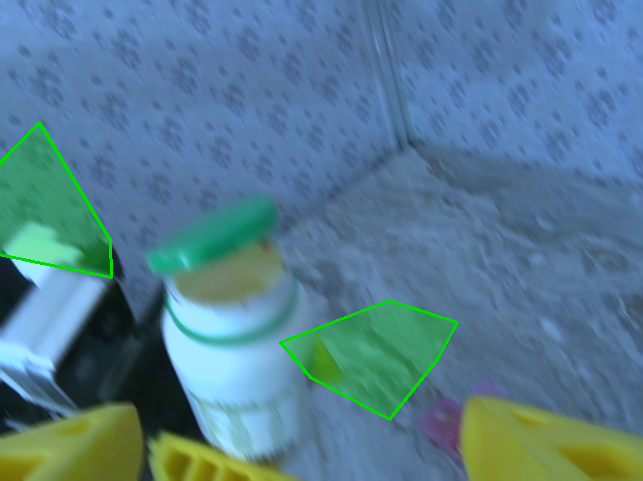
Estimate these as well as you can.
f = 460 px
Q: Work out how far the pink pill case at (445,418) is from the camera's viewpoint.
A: 409 millimetres
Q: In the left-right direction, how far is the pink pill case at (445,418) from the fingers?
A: 136 millimetres to the right
